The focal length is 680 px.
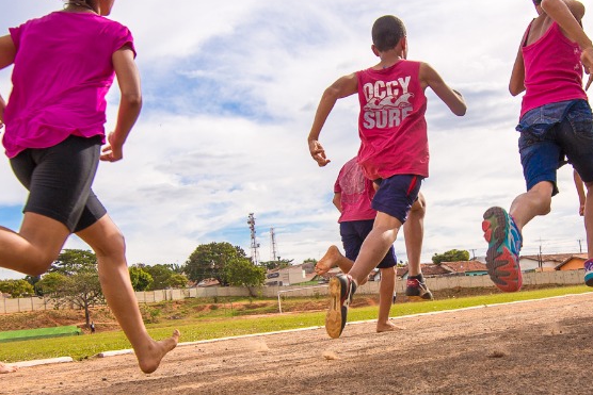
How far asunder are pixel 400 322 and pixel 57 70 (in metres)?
5.74

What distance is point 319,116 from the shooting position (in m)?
4.86

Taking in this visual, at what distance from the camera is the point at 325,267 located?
5.43m

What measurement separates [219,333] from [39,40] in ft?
22.2

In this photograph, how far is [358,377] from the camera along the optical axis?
334 centimetres

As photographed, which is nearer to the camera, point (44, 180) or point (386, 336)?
point (44, 180)

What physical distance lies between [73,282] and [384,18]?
43645 millimetres

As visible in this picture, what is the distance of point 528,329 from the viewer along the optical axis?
499 cm

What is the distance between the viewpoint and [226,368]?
451 cm

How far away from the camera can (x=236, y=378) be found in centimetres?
387

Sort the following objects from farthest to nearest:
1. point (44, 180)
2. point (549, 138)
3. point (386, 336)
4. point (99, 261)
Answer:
point (386, 336)
point (549, 138)
point (99, 261)
point (44, 180)

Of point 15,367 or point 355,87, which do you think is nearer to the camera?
point 355,87

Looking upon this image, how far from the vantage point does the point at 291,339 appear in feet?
22.6

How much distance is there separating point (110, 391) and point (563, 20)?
11.3 ft

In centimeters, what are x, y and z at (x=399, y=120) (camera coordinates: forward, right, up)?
(453, 71, 52)

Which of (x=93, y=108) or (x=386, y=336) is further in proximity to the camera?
(x=386, y=336)

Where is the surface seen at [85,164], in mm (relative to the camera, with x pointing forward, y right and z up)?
(3177, -883, 143)

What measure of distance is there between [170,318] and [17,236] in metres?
39.2

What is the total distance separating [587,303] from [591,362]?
5.30 meters

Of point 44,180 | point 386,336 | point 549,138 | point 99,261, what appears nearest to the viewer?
point 44,180

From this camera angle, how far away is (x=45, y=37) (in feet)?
10.9

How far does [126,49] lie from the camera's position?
337 centimetres

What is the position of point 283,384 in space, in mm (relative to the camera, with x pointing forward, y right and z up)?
(3395, -44, -922)
